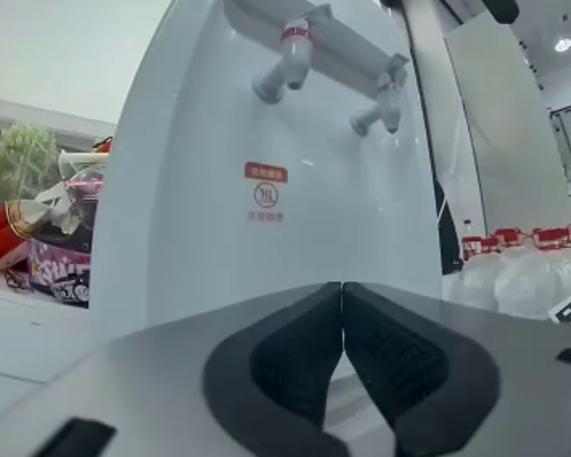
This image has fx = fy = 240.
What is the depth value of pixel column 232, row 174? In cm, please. 16.7 cm.
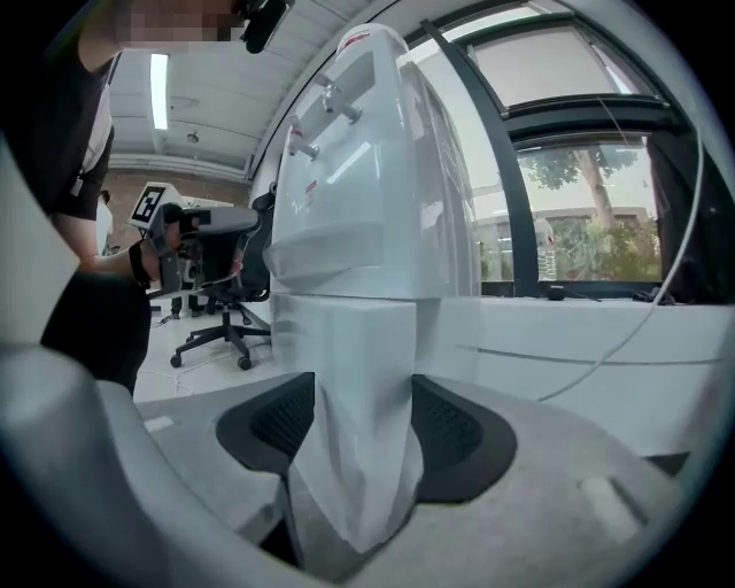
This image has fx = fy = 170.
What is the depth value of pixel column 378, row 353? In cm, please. 8.6 cm.
